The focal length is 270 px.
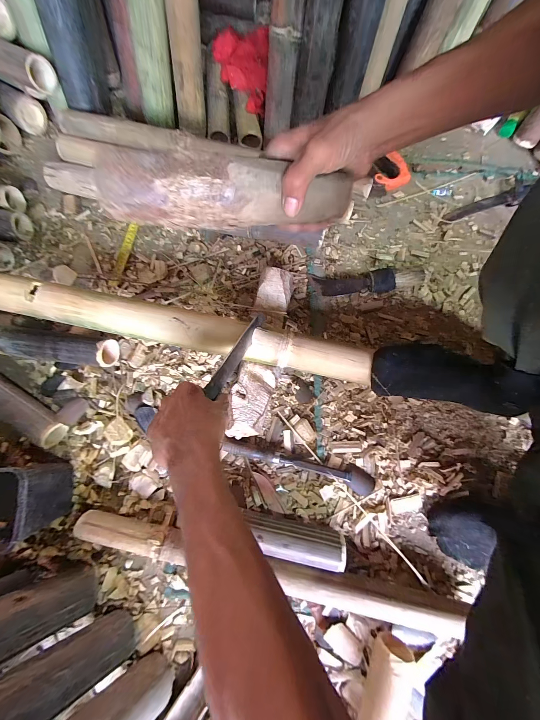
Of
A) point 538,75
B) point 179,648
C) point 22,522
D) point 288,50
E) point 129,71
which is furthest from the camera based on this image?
point 129,71

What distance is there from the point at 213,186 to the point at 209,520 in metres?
0.305

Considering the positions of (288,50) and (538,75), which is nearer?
(538,75)

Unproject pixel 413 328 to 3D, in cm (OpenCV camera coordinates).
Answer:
(30.1, -6.5, 56.3)

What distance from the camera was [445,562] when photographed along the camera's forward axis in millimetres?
466

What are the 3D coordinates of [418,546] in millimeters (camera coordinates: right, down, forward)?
(263, 330, 472)

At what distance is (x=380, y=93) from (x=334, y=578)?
0.614 meters

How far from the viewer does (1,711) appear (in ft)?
0.942

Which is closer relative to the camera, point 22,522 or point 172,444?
point 172,444

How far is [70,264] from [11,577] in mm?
592

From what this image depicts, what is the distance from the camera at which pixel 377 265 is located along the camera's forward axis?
59.6 cm

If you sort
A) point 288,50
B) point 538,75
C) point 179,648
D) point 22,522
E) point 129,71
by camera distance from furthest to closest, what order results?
point 129,71
point 288,50
point 179,648
point 22,522
point 538,75

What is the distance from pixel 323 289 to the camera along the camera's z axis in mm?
574

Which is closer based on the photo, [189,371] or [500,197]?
[189,371]

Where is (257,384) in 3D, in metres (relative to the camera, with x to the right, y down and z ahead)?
(-0.024, 0.047, 0.499)

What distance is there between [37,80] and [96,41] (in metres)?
0.186

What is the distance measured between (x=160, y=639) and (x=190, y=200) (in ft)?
2.119

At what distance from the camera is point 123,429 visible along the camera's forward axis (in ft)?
1.671

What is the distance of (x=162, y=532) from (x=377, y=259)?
26.80 inches

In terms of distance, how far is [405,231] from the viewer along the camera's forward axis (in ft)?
2.014

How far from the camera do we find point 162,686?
0.402 metres

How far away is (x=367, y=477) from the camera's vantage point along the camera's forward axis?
0.491m

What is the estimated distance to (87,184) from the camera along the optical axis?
22.93 inches
